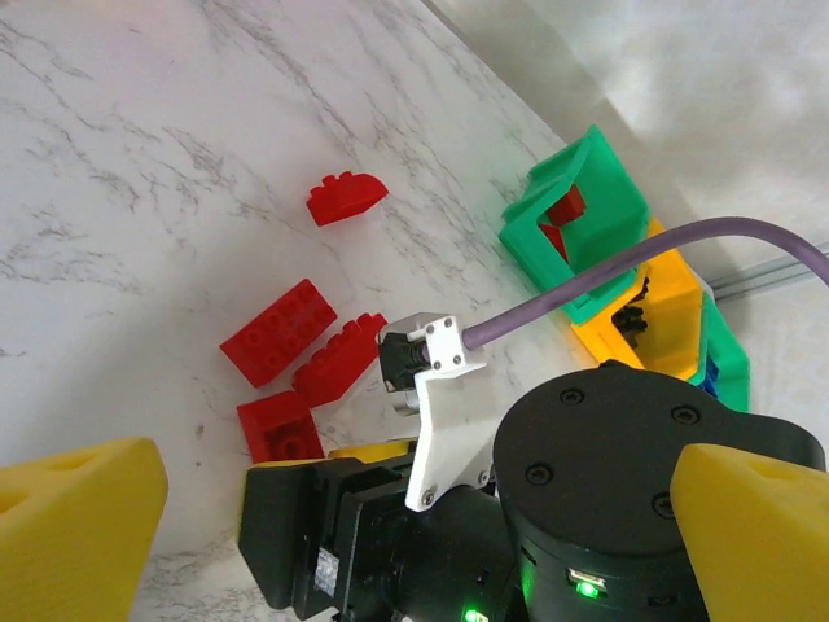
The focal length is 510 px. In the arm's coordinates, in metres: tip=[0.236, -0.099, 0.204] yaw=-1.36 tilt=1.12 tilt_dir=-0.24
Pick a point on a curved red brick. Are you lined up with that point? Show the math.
Curved red brick: at (346, 198)
Spot straight below the gripper: (134, 504)
Error right in the image ~ 0.079 m
Error up in the image ~ 0.192 m
Image right, in the arm's axes = (cos(yaw), sin(yaw)) = (cos(-1.36), sin(-1.36)) = (0.209, -0.978)
Image up, in the arm's axes = (-sin(yaw), cos(yaw)) = (0.978, 0.209)
Move = error right * image right + error up * image up = 0.079 * (0.209, -0.978) + 0.192 * (0.978, 0.209) = (0.204, -0.037) m
New position = tip + move = (0.236, -0.099) + (0.204, -0.037) = (0.440, -0.136) m
Length of the move = sqrt(0.204**2 + (-0.037)**2) = 0.207 m
Lined up (within 0.02 m)? 0.207 >= 0.02, so no
